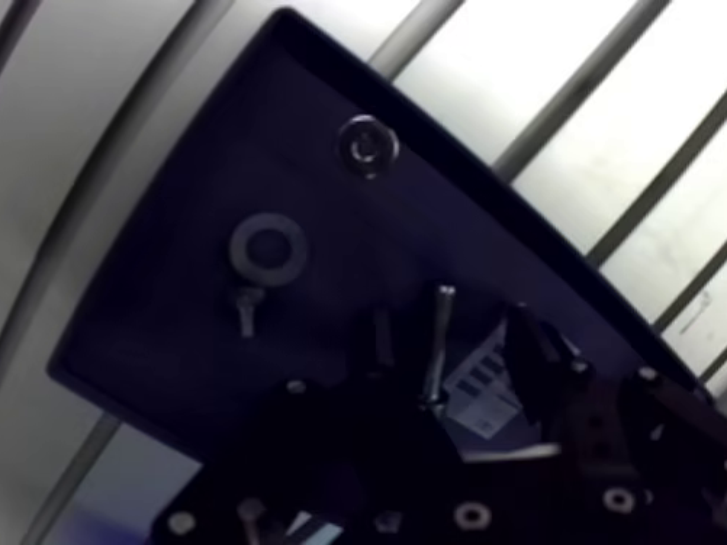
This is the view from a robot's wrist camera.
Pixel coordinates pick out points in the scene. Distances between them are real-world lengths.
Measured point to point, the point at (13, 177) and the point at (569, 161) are eighteen centimetres apart.
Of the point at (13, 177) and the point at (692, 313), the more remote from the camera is the point at (692, 313).
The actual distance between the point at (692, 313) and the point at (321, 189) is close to sixteen centimetres.
